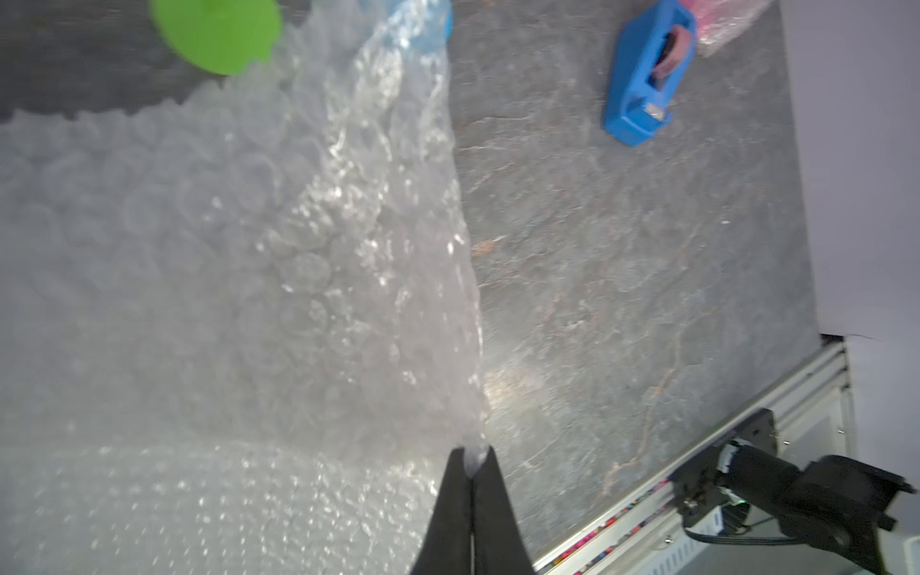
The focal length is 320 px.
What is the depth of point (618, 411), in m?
0.364
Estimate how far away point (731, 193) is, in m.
0.422
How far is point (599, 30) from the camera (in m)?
0.338
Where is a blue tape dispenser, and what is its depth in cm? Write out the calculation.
Pixel: (656, 46)
Endpoints: (615, 59), (679, 81)
Span in pixels = √((679 − 615)² + (81 − 59)²) = 68 px
Actual span ≈ 6.6 cm
Distance = focal length × actual span / span in pixels = 320 × 6.6 / 68 = 31.1 cm
